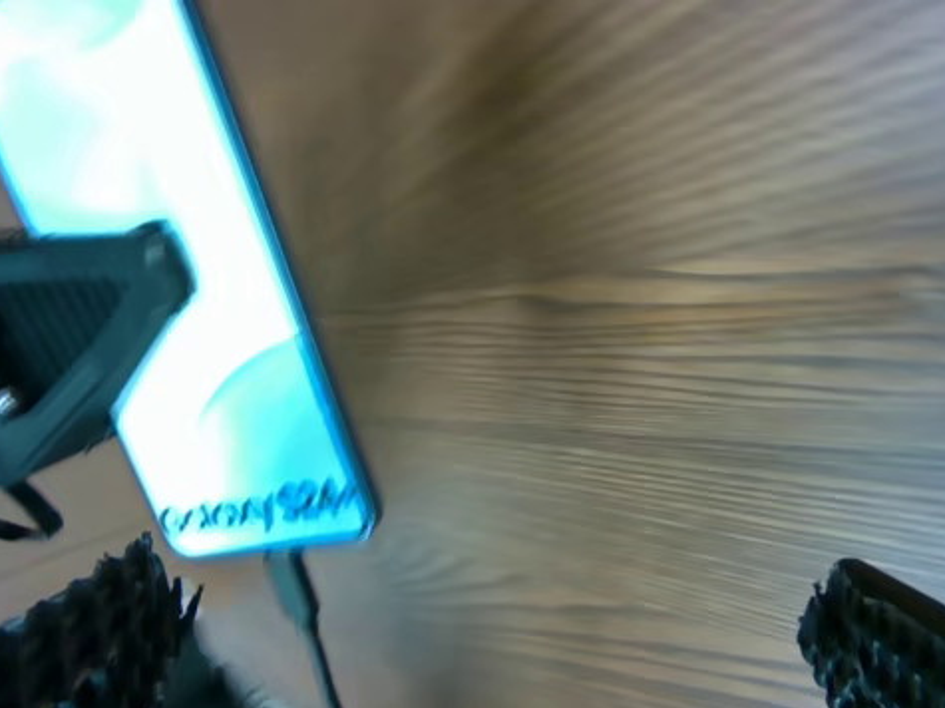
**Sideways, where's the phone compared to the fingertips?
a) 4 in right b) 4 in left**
b) 4 in left

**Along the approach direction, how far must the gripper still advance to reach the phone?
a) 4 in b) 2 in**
a) 4 in

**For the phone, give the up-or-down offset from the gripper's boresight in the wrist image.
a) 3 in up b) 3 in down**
a) 3 in up

